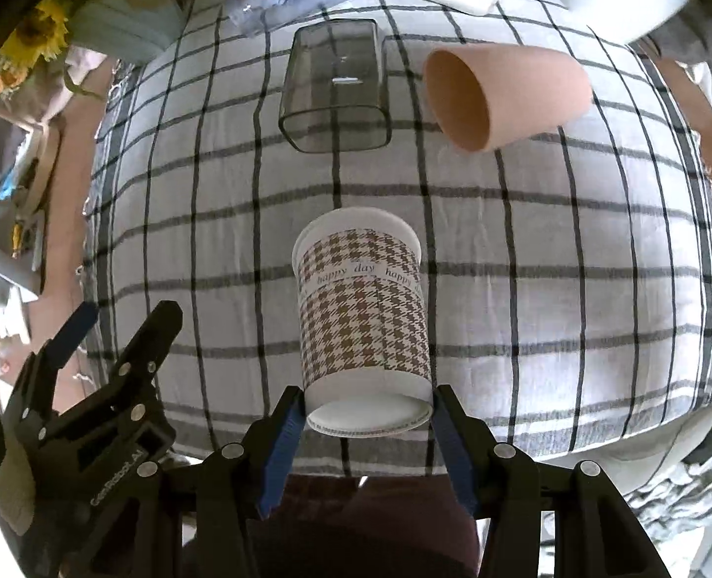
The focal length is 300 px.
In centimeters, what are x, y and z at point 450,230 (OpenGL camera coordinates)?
(6.1, 3.9, -18.9)

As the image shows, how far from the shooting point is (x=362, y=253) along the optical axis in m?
0.128

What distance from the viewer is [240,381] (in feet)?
0.693

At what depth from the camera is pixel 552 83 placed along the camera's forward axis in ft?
0.407

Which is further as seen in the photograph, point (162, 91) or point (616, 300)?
point (162, 91)

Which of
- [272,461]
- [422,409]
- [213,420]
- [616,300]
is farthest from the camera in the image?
[213,420]

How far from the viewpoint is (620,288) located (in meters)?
0.168

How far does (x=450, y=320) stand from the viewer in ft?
0.619

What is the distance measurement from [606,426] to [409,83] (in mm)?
317

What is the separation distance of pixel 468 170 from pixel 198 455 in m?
0.322

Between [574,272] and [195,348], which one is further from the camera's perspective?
[195,348]

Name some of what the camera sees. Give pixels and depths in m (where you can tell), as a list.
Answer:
- smoky square glass (336, 84)
- brown houndstooth paper cup (363, 316): 0.112 m

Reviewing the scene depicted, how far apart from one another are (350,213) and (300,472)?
19.5cm

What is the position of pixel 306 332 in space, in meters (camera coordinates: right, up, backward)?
(-0.020, -0.017, -0.122)

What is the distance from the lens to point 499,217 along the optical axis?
184 millimetres

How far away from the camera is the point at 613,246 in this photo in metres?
0.169

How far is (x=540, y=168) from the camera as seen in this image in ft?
0.589

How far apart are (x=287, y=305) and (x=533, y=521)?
0.188 meters
